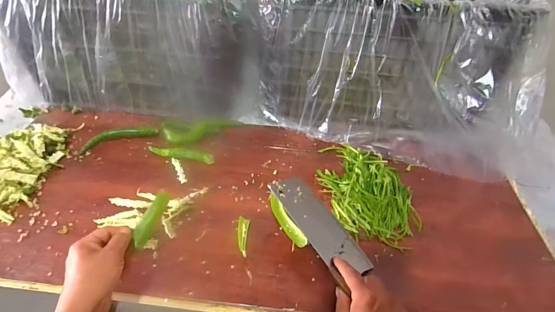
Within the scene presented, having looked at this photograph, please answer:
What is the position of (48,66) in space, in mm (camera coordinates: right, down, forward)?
(-461, -179, 637)

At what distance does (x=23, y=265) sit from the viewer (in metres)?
0.45

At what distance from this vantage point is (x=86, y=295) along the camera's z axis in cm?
33.0

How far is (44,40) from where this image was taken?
1.960 ft

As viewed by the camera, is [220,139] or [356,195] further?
[220,139]

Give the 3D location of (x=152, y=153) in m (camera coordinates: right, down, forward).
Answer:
(-0.247, -0.005, 0.625)

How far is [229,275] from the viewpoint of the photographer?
45.4 cm

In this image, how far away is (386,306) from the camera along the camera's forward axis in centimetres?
35.7

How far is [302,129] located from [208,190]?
242 mm

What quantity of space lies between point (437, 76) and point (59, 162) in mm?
713

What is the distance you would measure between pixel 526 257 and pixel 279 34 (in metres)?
0.54

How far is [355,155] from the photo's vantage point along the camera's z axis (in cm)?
63.4

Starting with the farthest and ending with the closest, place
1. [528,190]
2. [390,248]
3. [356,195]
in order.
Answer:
[528,190] > [356,195] > [390,248]

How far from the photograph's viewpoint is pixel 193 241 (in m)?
0.49

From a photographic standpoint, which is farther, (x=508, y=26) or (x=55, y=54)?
(x=55, y=54)

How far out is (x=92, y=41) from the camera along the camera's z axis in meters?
0.61

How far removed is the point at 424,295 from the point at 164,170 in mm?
478

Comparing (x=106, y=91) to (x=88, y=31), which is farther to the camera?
(x=106, y=91)

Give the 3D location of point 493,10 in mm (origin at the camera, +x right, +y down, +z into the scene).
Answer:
(339, -229, 497)

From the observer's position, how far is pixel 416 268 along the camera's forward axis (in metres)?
0.48

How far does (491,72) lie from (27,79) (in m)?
0.88

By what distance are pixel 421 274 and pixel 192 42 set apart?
0.54 m

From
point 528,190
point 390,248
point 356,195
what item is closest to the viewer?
point 390,248
